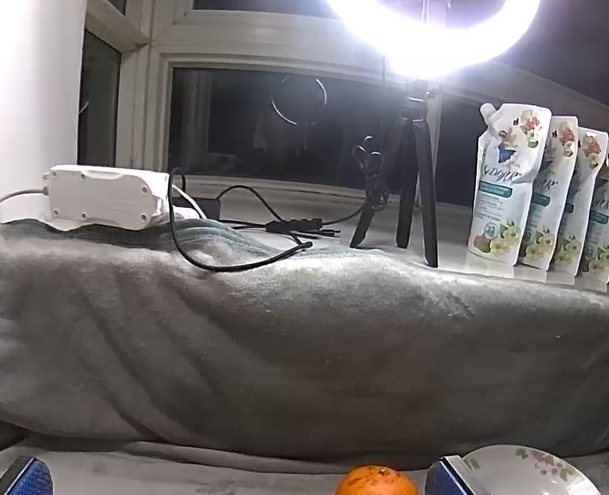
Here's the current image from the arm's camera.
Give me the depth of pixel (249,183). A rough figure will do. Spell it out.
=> one hundred fourteen centimetres
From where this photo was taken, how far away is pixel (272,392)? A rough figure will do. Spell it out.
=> thirty-seven centimetres
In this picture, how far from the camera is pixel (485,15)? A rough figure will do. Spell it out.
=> forty-three centimetres
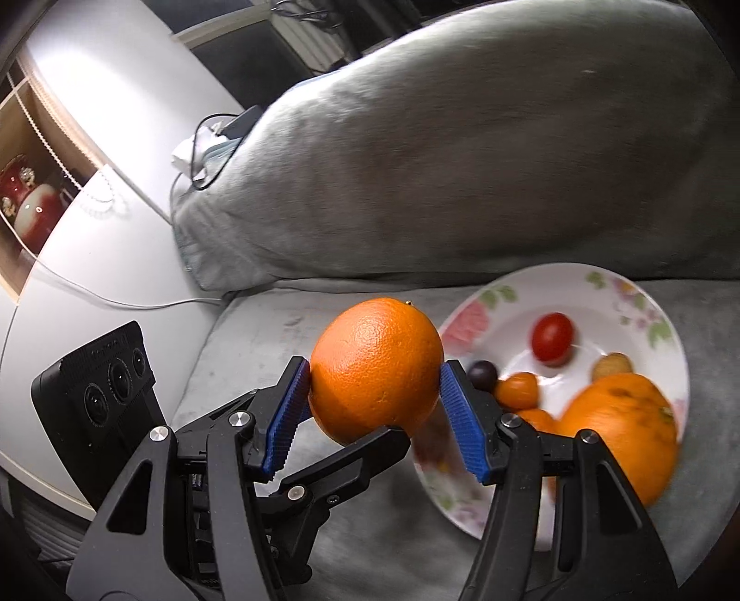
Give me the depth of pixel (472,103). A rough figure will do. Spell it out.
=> eleven centimetres
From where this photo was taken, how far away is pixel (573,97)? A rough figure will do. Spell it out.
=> eight centimetres
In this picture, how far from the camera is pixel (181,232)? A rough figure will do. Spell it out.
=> forty-one centimetres
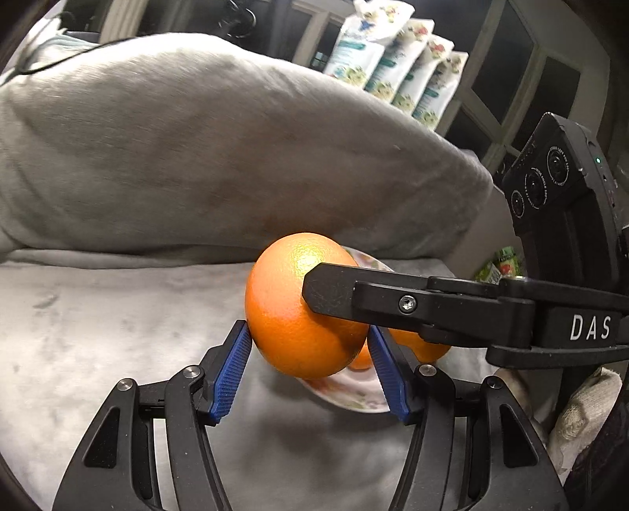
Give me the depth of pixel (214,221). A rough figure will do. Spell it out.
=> nineteen centimetres
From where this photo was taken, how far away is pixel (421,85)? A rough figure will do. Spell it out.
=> thirty-two centimetres
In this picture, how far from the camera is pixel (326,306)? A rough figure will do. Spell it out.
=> eight centimetres
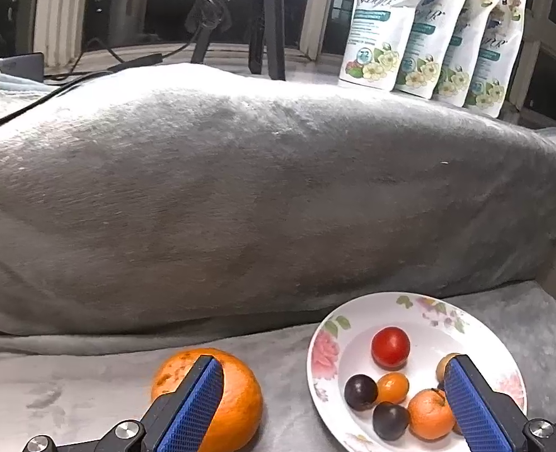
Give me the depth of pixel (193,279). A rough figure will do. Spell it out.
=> twenty-three centimetres
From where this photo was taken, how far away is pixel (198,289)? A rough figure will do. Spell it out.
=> twenty-four centimetres
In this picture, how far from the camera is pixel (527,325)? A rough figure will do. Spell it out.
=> thirty centimetres
